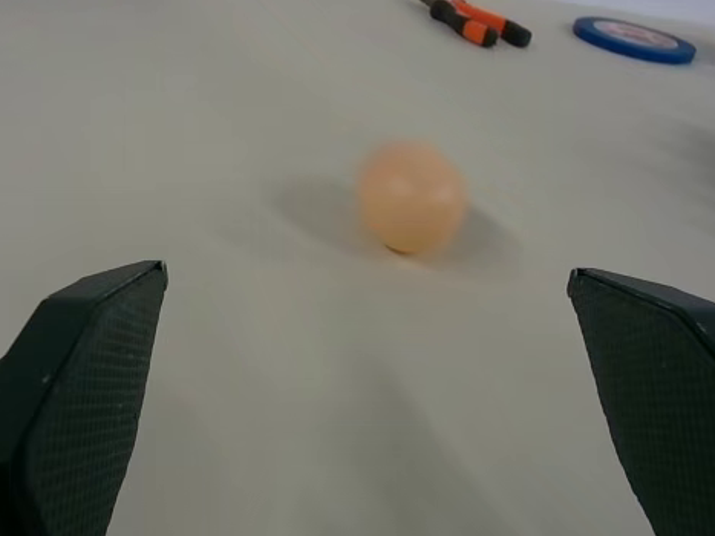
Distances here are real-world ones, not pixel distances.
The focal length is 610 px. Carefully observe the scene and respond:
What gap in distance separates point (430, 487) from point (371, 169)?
0.398 ft

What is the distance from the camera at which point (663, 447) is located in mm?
79

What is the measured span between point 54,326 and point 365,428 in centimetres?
9.0

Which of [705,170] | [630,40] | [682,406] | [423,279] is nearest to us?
[682,406]

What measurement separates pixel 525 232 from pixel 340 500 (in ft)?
0.452

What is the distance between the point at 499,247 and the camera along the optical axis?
8.69 inches

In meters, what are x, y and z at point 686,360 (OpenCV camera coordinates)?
(0.040, 0.011, 0.075)

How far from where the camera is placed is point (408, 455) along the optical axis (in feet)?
0.463

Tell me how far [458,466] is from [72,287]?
0.095 metres

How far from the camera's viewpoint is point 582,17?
0.646m

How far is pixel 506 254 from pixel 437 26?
34.1cm

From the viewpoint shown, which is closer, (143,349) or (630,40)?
(143,349)

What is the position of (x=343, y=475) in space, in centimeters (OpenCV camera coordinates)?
(-0.3, 4.6, 13.4)

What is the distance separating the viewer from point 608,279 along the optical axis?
9.3 cm

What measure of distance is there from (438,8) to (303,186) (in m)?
0.348

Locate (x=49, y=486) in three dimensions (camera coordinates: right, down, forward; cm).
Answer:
(-3.2, 2.3, 6.2)

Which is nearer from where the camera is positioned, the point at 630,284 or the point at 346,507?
the point at 630,284

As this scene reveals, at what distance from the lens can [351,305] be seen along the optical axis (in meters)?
0.182

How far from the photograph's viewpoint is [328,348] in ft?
0.541

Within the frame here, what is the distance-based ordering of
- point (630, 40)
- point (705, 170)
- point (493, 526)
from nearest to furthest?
1. point (493, 526)
2. point (705, 170)
3. point (630, 40)

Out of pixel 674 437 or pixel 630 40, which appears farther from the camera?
pixel 630 40

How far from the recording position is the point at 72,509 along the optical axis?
0.220 feet

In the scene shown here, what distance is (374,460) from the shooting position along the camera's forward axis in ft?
0.455
